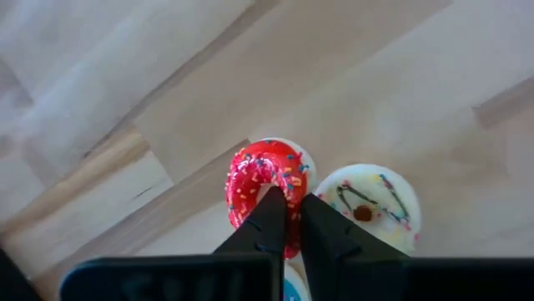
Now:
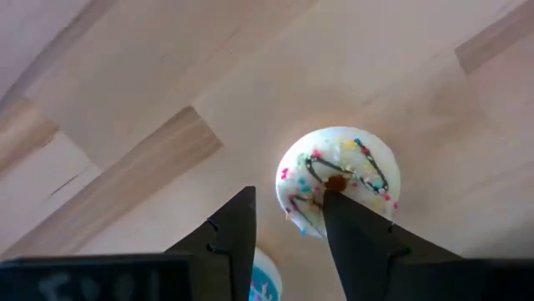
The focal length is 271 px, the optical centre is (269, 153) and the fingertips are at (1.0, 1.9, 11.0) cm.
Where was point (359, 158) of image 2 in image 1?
[383, 190]
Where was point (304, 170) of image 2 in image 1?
[335, 196]
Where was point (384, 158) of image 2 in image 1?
[405, 193]
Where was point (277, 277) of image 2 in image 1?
[304, 292]
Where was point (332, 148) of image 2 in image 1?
[360, 179]
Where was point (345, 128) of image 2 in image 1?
[374, 165]
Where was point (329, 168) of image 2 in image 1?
[358, 197]
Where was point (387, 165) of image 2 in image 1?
[408, 199]
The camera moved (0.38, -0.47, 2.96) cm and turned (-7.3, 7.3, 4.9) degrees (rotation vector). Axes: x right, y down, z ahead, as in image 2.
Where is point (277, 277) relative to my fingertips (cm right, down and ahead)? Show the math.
Match in image 1: (304, 292)
Lens distortion: small
Without the rotation = (304, 292) rotated by (7.3, -7.3, -4.9) degrees = (278, 248)
Disparity in y = 248 - 277 = -29 px
Pixels from centre = 248 - 153 = 95 px
Depth = (focal length * move down - pixels from centre * move ahead) / disparity = (271 * (-0.47) - 95 * 2.96) / (-29) = (-127.37 - 281.2) / (-29) = -408.57 / (-29) = 14.1 cm
Right of the camera = (x - centre x) * depth / focal length = (277 - 269) * 14.1 / 271 = 0.4 cm
Down from the camera = (y - centre y) * depth / focal length = (277 - 153) * 14.1 / 271 = 6.5 cm
Offset = (right, down, depth) - fingertips = (0.4, 6.5, 14.1) - (1.0, 1.9, 11.0) = (-0.6, 4.6, 3.1) cm
Between the fingers? no
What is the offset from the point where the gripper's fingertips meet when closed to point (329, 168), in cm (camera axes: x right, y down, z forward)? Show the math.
Match in image 1: (358, 197)
Lens distortion: small
Without the rotation = (358, 197) rotated by (7.3, -7.3, -4.9) degrees = (322, 155)
Disparity in y = 155 - 168 = -13 px
Pixels from centre = 155 - 153 = 2 px
Depth = (focal length * move down - pixels from centre * move ahead) / disparity = (271 * (-0.47) - 2 * 2.96) / (-13) = (-127.37 - 5.92) / (-13) = -133.29 / (-13) = 10.3 cm
Right of the camera = (x - centre x) * depth / focal length = (329 - 269) * 10.3 / 271 = 2.3 cm
Down from the camera = (y - centre y) * depth / focal length = (168 - 153) * 10.3 / 271 = 0.6 cm
Offset = (right, down, depth) - fingertips = (2.3, 0.6, 10.3) - (1.0, 1.9, 11.0) = (1.3, -1.3, -0.7) cm
Between the fingers? maybe
